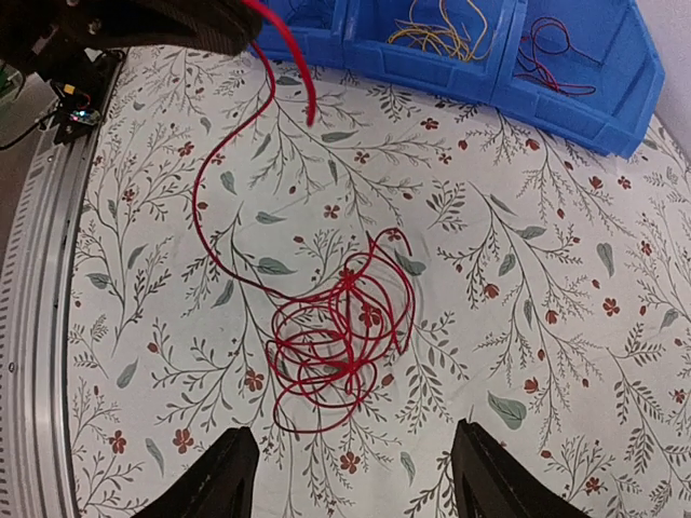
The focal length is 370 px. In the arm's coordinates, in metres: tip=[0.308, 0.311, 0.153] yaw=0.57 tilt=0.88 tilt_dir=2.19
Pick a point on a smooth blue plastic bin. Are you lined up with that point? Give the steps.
Smooth blue plastic bin: at (608, 121)
Going straight down, the gripper lands at: (364, 429)
Error right in the image ≈ 0.234 m
Error up in the image ≈ 0.226 m
Image right, in the arm's axes = (cos(yaw), sin(yaw)) = (cos(0.57), sin(0.57)) = (0.842, 0.540)
Image up, in the arm's axes = (-sin(yaw), cos(yaw)) = (-0.540, 0.842)
Move = error right × image right + error up × image up = 0.234 × (0.842, 0.540) + 0.226 × (-0.540, 0.842) = (0.075, 0.317) m
New position = tip + move = (0.308, 0.311) + (0.075, 0.317) = (0.383, 0.628) m
Distance to move = √(0.075² + 0.317²) = 0.326 m
Lined up (within 0.02 m)? 0.326 ≥ 0.02, so no
